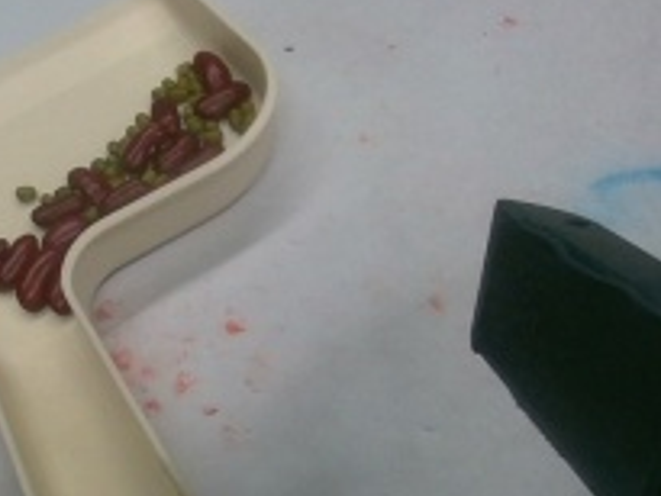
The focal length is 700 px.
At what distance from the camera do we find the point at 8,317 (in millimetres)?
163

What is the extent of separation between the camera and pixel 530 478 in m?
0.142

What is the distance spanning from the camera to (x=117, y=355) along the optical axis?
0.514 ft

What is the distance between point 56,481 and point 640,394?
0.112m

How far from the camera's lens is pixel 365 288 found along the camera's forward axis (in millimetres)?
168

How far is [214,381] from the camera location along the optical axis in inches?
6.03

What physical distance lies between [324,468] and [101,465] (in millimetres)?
47

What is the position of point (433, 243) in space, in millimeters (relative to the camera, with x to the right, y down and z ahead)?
(23, -1, 175)

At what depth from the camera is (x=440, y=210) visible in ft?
0.593

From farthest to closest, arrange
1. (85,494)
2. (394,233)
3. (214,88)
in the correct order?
(214,88), (394,233), (85,494)

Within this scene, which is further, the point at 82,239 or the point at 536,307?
the point at 82,239

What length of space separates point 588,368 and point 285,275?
0.293ft

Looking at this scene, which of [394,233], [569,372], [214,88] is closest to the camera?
[569,372]

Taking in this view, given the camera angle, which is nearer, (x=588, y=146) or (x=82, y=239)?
(x=82, y=239)

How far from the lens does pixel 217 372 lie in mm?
155

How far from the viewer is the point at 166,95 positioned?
0.659 feet

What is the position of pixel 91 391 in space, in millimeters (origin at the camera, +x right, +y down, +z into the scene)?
(-54, 33, 151)

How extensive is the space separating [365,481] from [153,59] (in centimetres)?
14.6

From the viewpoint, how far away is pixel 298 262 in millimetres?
172

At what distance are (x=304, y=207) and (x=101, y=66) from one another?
9.0 cm

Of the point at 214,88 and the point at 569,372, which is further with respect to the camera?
the point at 214,88

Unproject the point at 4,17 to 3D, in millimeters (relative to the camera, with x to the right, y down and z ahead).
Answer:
(-115, -83, 236)

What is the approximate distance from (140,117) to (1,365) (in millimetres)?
81
